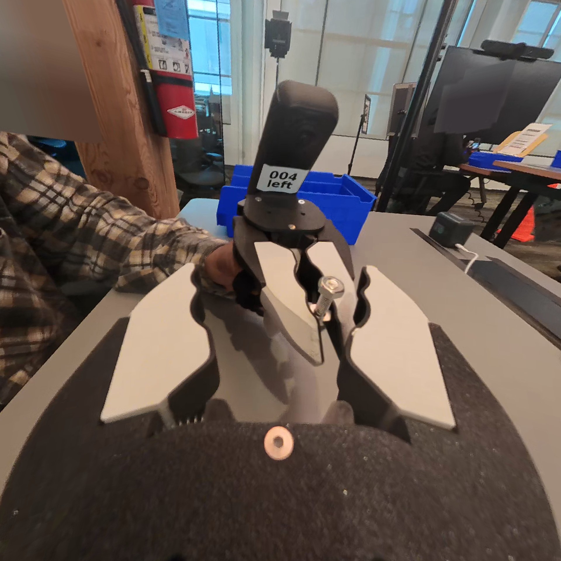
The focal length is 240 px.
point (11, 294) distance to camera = 9.6 in
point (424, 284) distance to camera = 15.6 in
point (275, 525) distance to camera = 1.5 in
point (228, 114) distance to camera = 156.3 in
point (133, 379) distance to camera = 2.5 in
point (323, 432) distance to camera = 2.0 in
